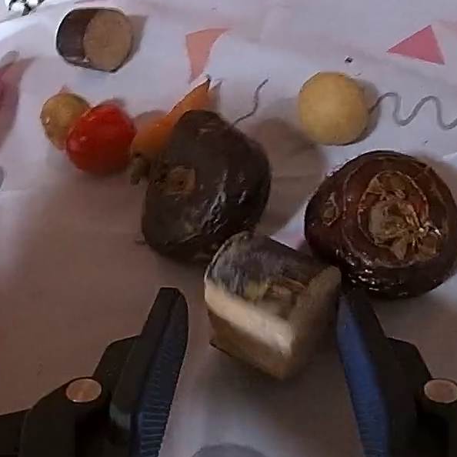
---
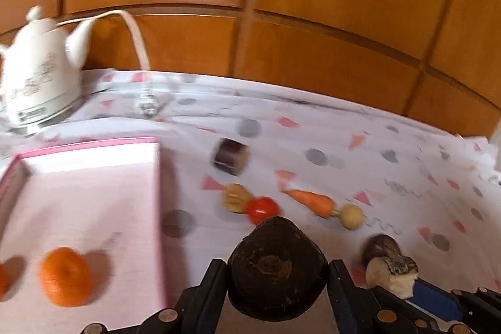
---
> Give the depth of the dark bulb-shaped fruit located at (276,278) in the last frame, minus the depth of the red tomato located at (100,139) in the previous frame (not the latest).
-79 mm
